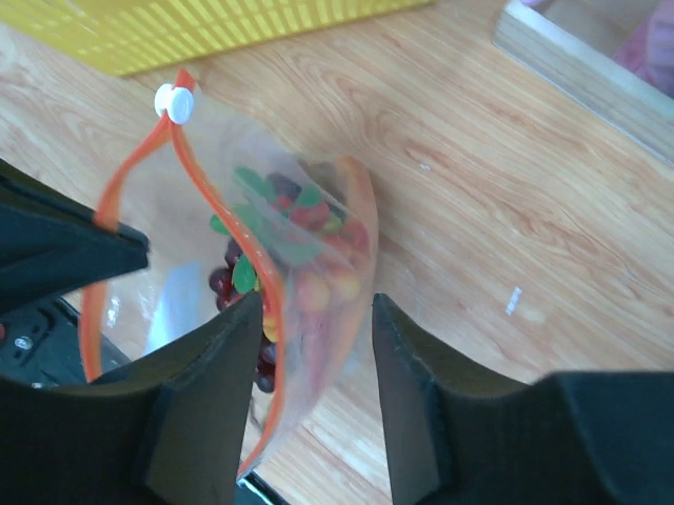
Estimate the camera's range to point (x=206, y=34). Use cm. 40.6 centimetres.
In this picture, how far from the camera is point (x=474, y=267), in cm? 39.7 centimetres.
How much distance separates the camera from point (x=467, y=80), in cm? 41.2 centimetres.
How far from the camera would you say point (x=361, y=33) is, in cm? 43.3 centimetres.
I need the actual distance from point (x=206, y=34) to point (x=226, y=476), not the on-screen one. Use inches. 16.6 inches.
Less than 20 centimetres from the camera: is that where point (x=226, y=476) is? Yep.
